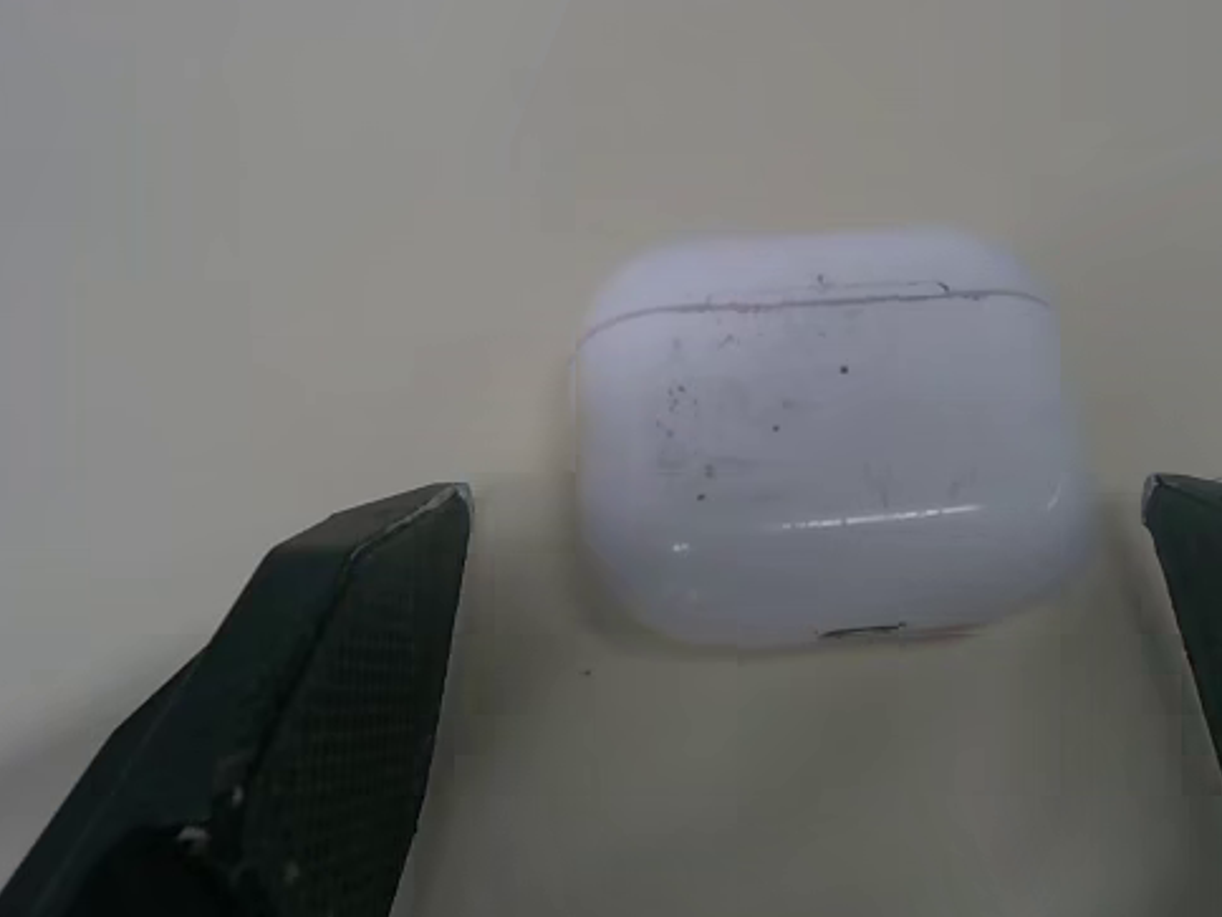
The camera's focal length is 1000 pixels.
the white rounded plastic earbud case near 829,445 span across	4.8 cm
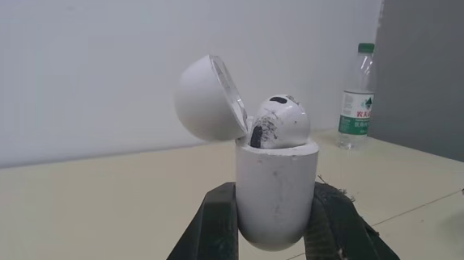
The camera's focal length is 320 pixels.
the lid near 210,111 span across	1.5 cm
